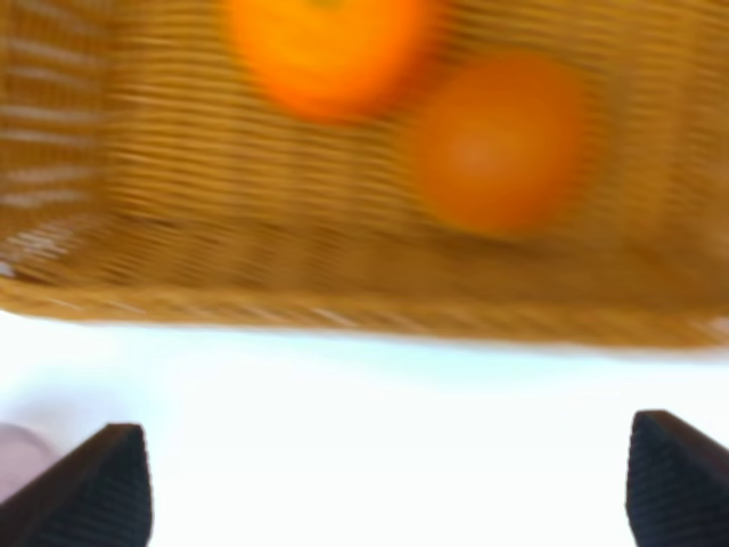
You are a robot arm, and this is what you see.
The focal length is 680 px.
1. is the gripper right of the mauve cup seen at column 26, row 456
Answer yes or no.
Yes.
2. gripper pushed 90 mm where it points... still short of the basket seen at column 165, row 198? Answer yes or no.
Yes.
3. How far in front of the tool tip does the mauve cup seen at column 26, row 456 sit along the gripper's axis, ignoring sideways offset? Give it in mm.
Estimated 152 mm.
4. What is the lateral distance, with direction, from the gripper tips to the basket seen at column 165, row 198? Give it in mm.
Maybe 89 mm to the left.
